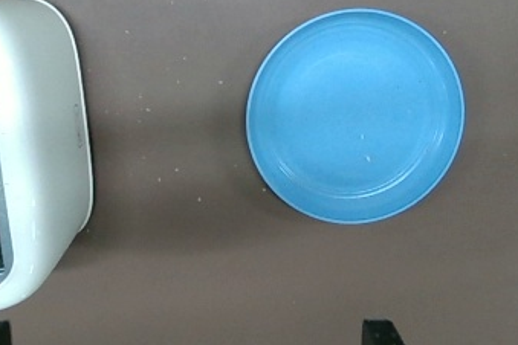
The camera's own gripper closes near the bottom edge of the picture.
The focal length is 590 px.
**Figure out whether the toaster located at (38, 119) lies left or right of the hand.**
left

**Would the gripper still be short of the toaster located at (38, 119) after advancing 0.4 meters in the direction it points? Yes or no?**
no

